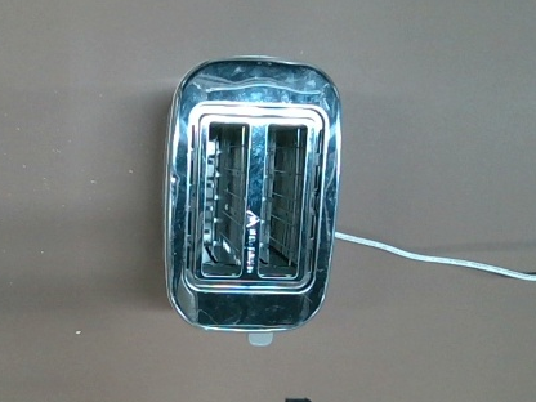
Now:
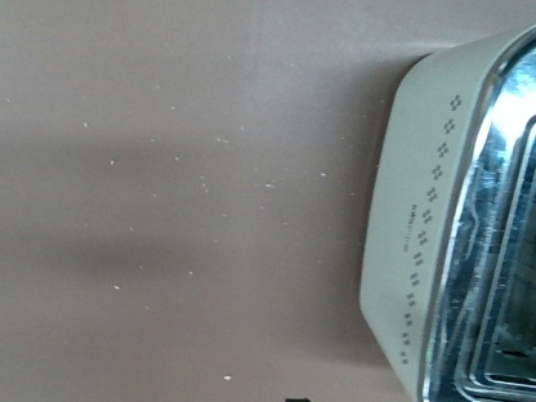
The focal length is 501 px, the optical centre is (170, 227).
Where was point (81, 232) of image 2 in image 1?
out of view
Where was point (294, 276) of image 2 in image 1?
[118, 247]
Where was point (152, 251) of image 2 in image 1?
[11, 237]
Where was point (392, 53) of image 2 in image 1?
[166, 85]
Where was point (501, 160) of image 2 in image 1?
[186, 140]
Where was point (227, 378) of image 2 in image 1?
[78, 332]
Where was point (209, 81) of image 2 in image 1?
[43, 109]
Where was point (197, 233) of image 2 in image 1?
[44, 221]
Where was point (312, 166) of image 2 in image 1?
[122, 166]
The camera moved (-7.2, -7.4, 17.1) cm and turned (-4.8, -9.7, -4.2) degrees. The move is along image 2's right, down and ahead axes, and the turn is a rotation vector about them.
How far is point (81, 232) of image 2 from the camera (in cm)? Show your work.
In image 1: out of view, so can't triangulate
Depth ≈ 48.0 cm
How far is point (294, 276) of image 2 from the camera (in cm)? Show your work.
In image 1: (118, 247)
Lens distortion: small
With the camera's turn undone = (118, 247) rotated by (4.8, 9.7, 4.2) degrees = (203, 204)
Shift in x = 203 − 294 = -91 px
Pixels from centre = 203 − 170 = 33 px
Depth = (focal length × move right − pixels from centre × move ahead) / shift = (501 × (-7.2) − 33 × 17.1) / (-91) = (-3607.2 − 564.3) / (-91) = -4171.5 / (-91) = 45.8 cm
